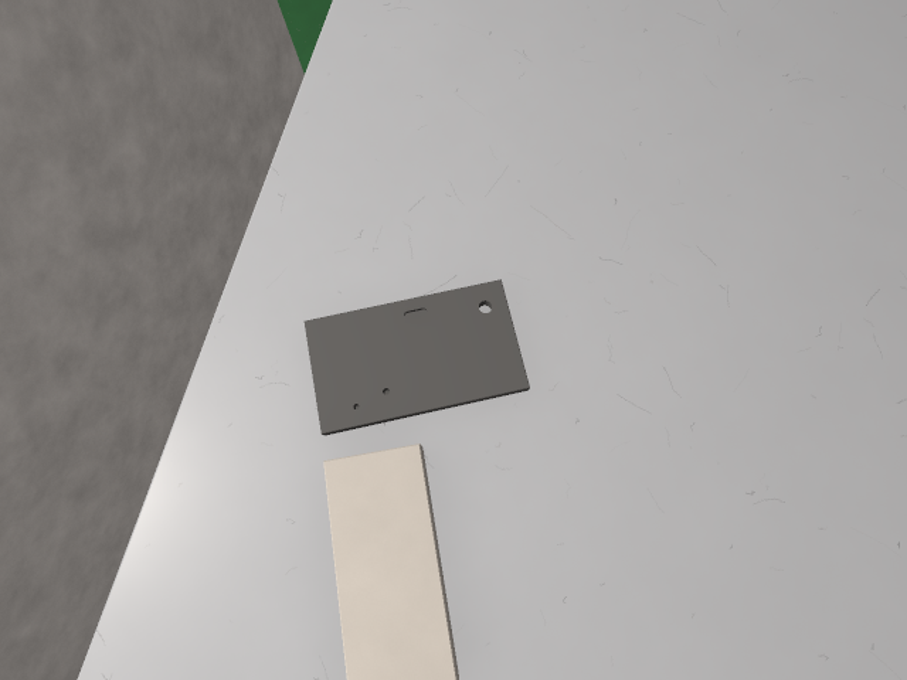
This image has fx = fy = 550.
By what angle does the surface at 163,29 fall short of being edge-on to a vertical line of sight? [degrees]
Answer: 0
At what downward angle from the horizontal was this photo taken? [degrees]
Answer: 74
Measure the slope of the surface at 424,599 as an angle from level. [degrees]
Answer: 0
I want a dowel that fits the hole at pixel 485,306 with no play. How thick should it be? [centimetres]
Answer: 1
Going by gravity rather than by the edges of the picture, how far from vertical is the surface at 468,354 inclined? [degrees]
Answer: 90
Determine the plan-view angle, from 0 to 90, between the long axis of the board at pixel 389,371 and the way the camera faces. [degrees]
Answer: 80
